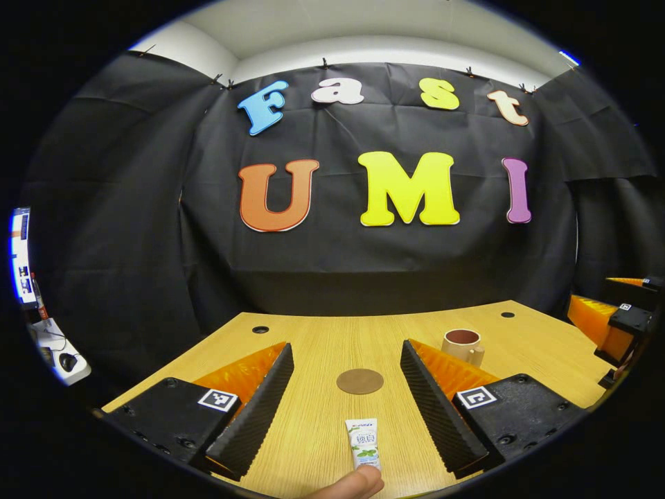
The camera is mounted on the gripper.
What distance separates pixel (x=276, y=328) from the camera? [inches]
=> Roughly 24.2 in.
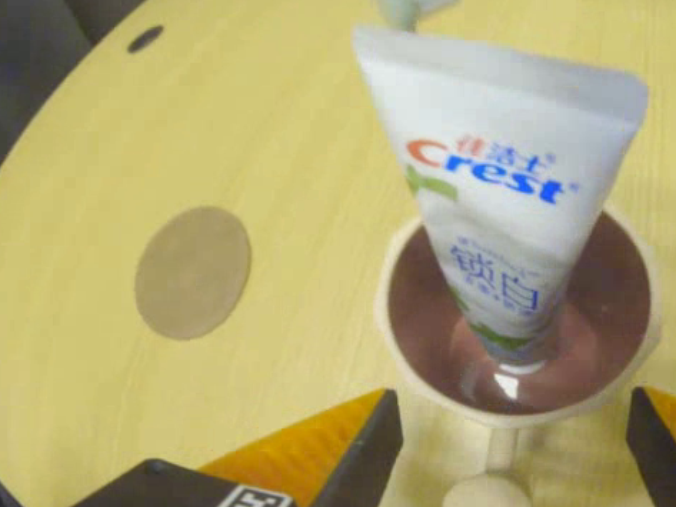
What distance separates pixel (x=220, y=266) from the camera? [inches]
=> Roughly 11.2 in.
